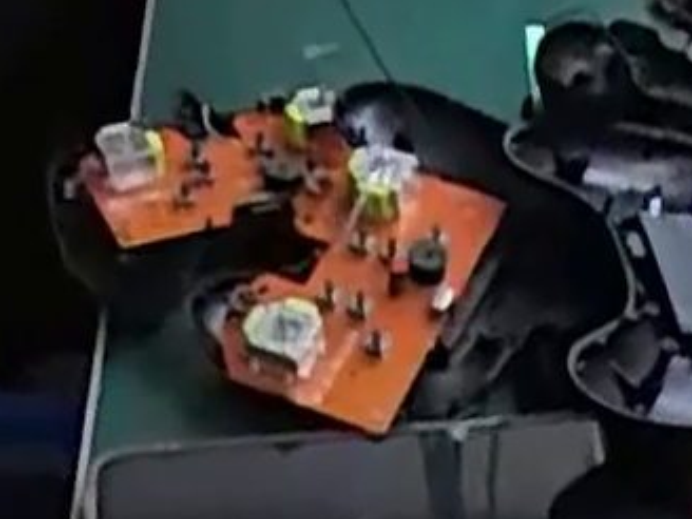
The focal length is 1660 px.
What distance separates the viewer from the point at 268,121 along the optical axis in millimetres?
587

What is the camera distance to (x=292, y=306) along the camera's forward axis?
48.3 cm

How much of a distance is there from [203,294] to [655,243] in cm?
14.0

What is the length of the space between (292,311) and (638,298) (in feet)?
0.329

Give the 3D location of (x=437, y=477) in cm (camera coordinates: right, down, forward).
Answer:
(2.6, 6.1, 47.2)

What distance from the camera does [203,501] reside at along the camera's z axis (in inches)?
18.69

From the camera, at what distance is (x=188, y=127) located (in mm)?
608

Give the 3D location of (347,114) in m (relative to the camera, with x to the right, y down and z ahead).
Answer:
(0.000, -0.049, 0.559)

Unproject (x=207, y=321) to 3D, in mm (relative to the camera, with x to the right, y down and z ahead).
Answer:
(-41, 18, 507)

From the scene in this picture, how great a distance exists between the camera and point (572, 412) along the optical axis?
1.572 feet

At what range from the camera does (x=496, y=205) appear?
0.523 meters

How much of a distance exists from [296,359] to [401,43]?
14.49 inches

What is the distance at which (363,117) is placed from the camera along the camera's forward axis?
0.562 metres

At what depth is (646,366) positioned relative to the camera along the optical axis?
0.458 metres

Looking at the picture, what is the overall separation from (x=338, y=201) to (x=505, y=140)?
5.5cm

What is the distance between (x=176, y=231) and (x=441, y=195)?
0.089 m

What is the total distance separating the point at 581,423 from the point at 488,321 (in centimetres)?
5.4

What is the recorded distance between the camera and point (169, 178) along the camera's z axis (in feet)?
1.843
